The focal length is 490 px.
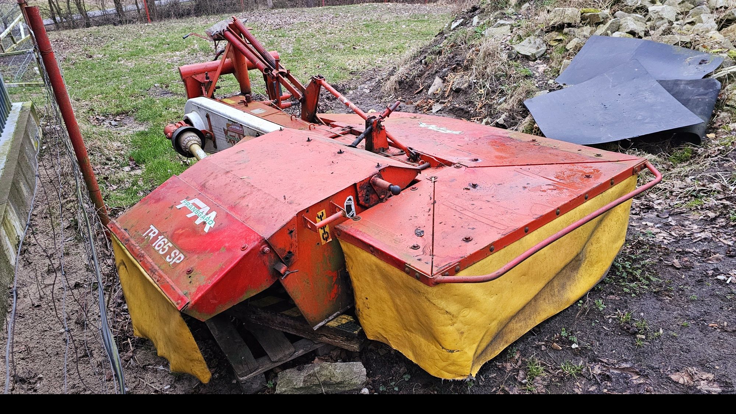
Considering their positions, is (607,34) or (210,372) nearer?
(210,372)

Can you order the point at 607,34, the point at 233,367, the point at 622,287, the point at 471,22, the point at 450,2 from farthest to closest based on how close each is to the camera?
the point at 450,2 → the point at 471,22 → the point at 607,34 → the point at 622,287 → the point at 233,367

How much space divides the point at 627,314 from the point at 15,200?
4.34m

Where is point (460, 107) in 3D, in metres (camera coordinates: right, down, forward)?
(1.23, -1.32, 6.47)

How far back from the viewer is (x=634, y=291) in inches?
129

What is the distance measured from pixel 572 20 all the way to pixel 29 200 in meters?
6.53

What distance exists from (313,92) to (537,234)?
2.26 metres

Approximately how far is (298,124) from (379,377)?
2167 millimetres

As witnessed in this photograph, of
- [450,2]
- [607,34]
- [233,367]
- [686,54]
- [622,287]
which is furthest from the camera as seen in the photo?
[450,2]

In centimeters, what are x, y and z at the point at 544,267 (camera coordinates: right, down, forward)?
(99, 34, 274)

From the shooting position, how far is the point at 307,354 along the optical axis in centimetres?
306

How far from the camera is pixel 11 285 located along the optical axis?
10.3ft

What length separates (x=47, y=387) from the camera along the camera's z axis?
2789 millimetres

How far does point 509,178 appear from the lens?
9.50 feet

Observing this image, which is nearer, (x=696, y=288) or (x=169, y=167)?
(x=696, y=288)

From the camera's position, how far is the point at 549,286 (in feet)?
9.70

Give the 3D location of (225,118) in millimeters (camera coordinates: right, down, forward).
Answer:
(-1247, -774, 4262)

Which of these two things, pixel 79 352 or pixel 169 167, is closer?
pixel 79 352

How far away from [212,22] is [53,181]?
39.7ft

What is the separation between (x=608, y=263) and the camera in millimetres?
3303

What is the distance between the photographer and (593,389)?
8.62 ft

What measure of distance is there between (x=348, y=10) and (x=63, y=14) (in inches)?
367

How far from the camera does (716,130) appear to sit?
4.56 m
